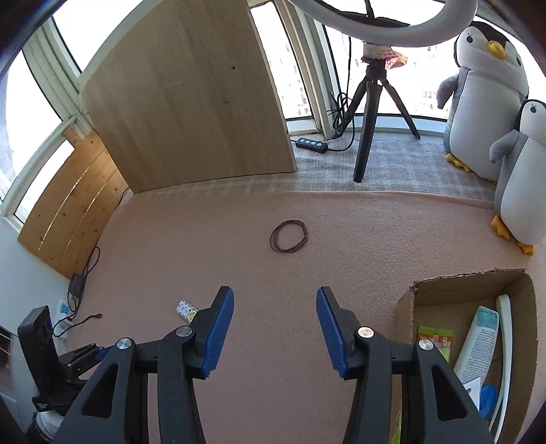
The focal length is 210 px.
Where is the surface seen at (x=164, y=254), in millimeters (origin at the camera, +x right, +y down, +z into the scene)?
(-206, 32, 358)

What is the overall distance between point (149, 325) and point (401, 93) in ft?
2.082

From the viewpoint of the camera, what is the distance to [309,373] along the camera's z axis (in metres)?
0.187

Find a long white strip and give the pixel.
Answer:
[505, 342]

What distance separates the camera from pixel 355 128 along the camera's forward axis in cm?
37.2

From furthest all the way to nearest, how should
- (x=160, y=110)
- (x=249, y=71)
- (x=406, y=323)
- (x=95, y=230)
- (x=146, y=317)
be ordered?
(x=95, y=230), (x=160, y=110), (x=146, y=317), (x=249, y=71), (x=406, y=323)

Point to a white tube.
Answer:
[478,345]

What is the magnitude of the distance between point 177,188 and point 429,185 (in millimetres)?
530

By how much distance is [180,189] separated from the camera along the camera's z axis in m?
0.465

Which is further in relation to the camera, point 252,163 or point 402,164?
point 252,163

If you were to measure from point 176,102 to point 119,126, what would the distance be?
8.83 inches

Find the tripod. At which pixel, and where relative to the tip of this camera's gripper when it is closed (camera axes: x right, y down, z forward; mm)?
(370, 113), offset (139, -216, 114)

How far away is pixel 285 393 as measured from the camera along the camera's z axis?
181 mm

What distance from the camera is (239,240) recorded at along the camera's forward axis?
0.315m

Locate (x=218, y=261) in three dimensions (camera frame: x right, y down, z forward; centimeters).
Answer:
(-8.2, 3.7, 30.6)

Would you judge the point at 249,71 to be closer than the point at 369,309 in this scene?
No

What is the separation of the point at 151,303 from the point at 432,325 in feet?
1.330

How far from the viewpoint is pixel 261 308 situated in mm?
245

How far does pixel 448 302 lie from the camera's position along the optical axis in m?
0.164

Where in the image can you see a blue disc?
(488, 396)

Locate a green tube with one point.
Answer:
(435,340)

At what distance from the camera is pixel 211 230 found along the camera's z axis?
348 mm

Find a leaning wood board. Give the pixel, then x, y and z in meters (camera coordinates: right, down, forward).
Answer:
[191,102], at (-0.149, -0.242, 0.303)
